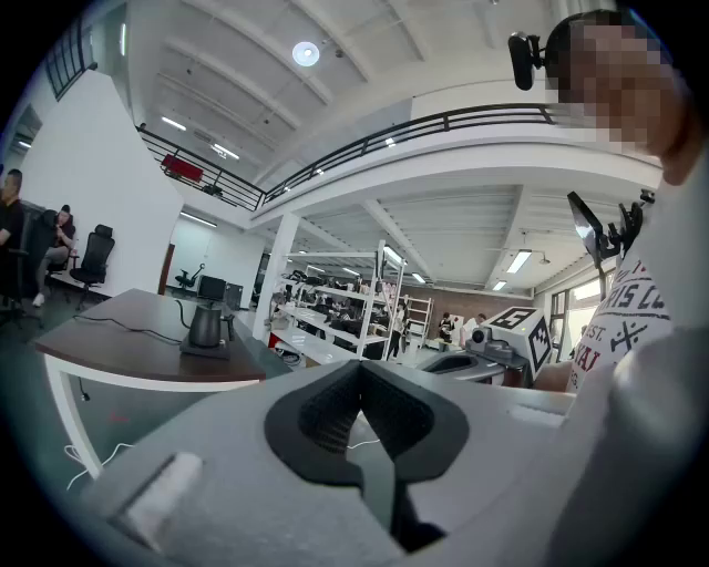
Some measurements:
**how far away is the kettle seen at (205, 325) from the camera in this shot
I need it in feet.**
In camera coordinates, the kettle seen at (205, 325) has a depth of 1.5 ft.

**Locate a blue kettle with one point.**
There isn't a blue kettle in this view.

